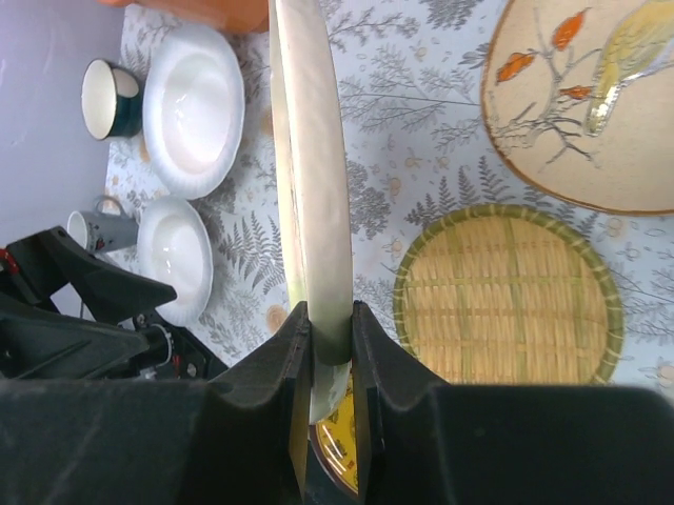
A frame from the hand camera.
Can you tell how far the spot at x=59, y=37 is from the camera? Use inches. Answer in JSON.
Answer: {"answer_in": 24.5}
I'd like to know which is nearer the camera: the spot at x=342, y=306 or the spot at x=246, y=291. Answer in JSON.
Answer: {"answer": "spot at x=342, y=306"}
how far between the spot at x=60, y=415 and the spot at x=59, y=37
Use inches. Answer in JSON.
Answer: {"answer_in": 31.3}
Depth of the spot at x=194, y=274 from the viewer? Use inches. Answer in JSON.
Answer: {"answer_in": 23.0}
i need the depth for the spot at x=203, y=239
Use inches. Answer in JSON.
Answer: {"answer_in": 20.8}
